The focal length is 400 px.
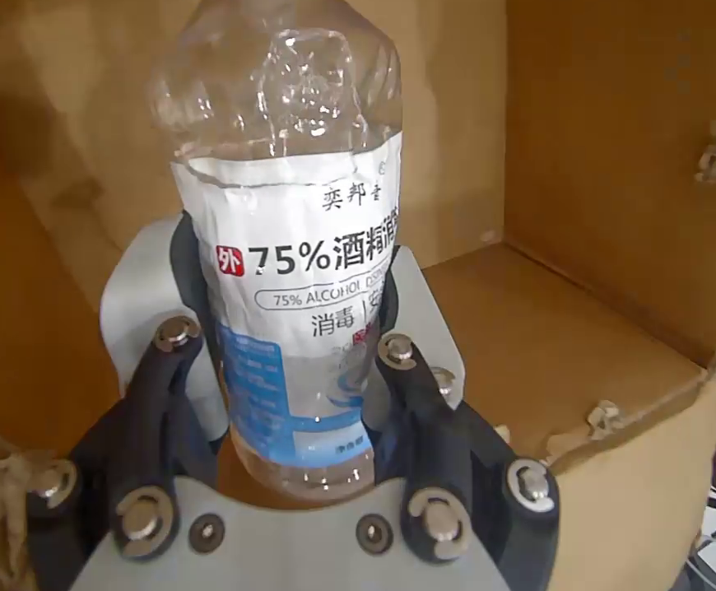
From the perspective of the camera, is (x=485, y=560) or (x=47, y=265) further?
(x=47, y=265)

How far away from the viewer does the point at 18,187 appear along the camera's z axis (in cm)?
17.5

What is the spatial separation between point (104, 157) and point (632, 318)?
11.83 inches

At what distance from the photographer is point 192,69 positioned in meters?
0.07

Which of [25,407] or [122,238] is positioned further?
[122,238]

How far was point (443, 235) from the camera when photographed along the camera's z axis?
296mm

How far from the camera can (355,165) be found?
86mm

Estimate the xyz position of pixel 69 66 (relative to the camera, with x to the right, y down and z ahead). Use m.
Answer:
(-0.140, -0.112, 0.160)

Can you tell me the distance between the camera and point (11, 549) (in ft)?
0.33

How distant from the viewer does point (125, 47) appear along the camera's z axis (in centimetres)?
16.6

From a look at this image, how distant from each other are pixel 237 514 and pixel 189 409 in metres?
0.03

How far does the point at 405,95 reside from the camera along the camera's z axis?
236 millimetres

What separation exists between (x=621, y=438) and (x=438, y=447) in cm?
15.5

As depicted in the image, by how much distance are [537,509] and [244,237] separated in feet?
0.25

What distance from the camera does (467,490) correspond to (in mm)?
72

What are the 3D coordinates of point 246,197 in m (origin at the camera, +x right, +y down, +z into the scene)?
(-0.024, -0.021, 0.083)

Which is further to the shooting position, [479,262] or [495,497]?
[479,262]
